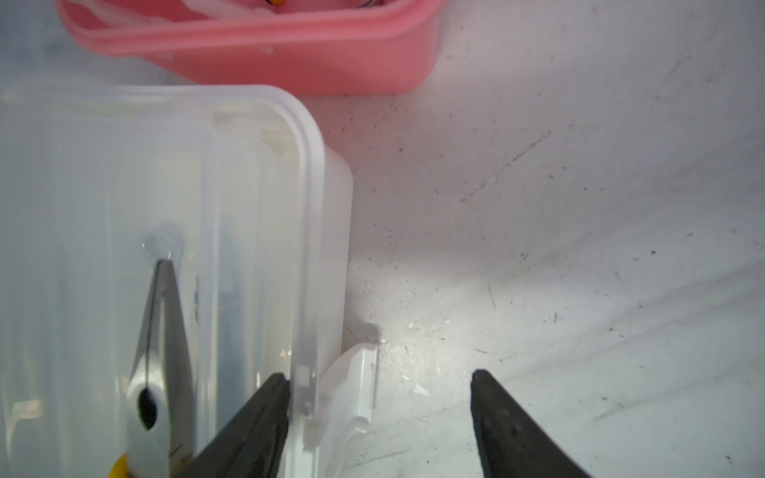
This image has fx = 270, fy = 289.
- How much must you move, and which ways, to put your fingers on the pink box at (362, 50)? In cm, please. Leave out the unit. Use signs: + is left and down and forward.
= +0.7, -10.1, +5.6
